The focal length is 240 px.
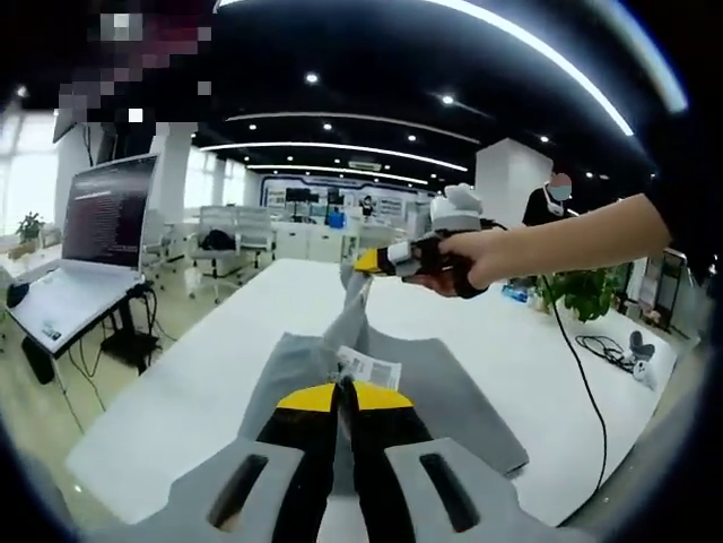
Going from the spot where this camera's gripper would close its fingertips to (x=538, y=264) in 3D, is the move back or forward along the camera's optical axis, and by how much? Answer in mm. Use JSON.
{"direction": "forward", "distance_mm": 67}

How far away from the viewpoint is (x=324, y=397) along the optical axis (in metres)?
0.092

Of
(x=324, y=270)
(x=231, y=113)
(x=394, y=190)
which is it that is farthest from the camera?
(x=394, y=190)

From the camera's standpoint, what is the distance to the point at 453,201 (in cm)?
28.4

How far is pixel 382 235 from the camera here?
2.930m

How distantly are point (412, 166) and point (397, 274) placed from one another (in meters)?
5.773

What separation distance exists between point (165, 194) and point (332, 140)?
3.690 m

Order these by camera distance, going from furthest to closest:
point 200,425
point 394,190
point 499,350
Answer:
point 394,190 > point 499,350 > point 200,425

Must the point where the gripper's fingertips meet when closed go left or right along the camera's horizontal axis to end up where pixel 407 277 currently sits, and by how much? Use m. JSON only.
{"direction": "right", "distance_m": 0.073}

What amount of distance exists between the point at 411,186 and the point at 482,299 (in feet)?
15.801

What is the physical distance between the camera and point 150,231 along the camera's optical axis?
2277 millimetres

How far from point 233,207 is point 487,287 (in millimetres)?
2962

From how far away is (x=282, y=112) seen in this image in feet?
11.390

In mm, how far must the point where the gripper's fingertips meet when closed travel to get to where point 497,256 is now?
201

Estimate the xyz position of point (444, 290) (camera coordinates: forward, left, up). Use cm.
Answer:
(29.7, -11.7, -1.9)

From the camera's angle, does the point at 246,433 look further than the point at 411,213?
No

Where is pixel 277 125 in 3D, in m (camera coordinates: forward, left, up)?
(4.143, 1.618, 3.155)

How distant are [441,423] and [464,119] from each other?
415.7 cm

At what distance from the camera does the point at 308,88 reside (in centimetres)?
276.4

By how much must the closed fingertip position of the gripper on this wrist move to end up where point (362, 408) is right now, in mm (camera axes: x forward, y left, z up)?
(-39, -6, -3)

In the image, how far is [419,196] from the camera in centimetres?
512.5

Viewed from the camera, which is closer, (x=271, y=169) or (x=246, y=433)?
(x=246, y=433)

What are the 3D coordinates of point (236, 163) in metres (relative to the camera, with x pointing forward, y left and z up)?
(5.110, 2.998, 2.845)

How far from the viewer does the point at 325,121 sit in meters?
3.986

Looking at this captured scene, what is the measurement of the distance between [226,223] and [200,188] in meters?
3.289

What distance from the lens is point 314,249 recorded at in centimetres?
284.7

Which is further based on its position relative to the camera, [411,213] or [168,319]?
[411,213]
